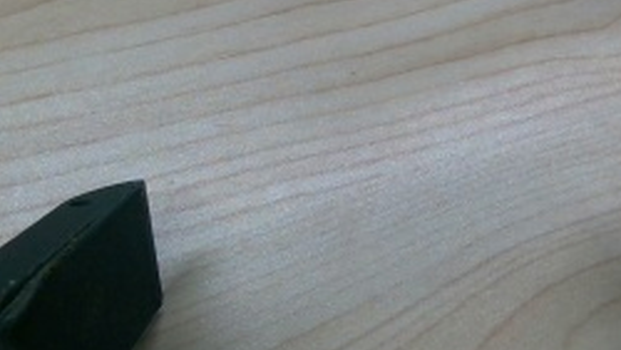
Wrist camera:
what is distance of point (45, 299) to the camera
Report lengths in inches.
2.7
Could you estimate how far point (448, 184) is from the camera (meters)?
0.119
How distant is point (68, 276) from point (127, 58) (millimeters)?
84
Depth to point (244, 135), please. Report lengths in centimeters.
12.9
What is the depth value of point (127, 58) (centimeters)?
14.2
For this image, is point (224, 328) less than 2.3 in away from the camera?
No.
